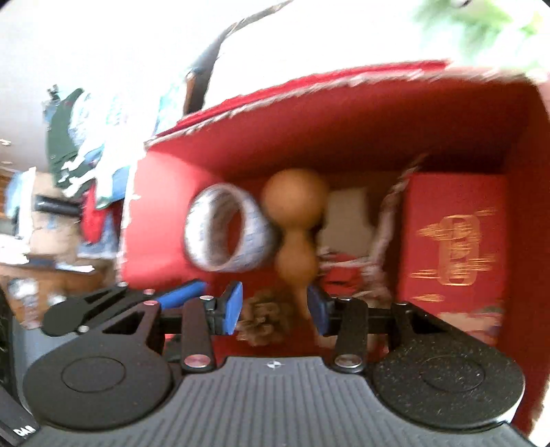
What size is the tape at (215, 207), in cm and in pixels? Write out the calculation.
True size ≈ 8.0 cm
Edges: (229, 184), (229, 271)
Size in pixels = 271 − 184 = 87 px
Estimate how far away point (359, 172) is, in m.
0.214
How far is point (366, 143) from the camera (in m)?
0.173
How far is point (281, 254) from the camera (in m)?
0.224
